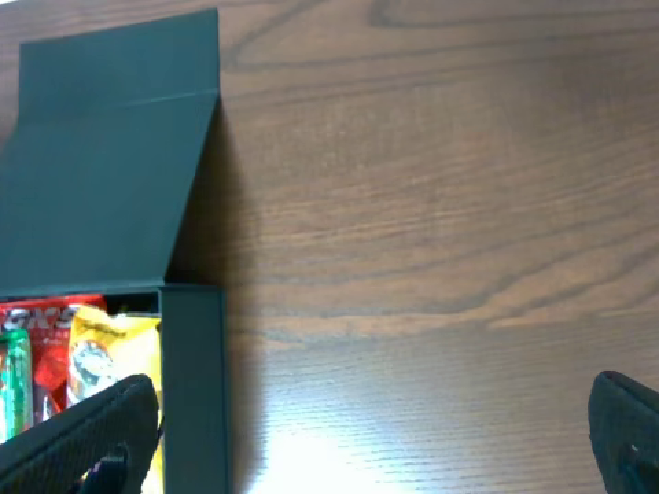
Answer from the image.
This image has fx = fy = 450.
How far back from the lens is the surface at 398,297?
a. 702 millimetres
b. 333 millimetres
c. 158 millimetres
b
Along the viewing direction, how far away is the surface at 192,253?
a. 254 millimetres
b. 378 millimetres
b
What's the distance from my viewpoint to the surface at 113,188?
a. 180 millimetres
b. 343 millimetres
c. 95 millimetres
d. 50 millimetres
b
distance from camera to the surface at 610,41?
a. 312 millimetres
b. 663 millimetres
a
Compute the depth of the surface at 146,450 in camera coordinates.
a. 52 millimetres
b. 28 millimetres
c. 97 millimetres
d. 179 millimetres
c
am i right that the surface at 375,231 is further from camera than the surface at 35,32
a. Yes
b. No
b
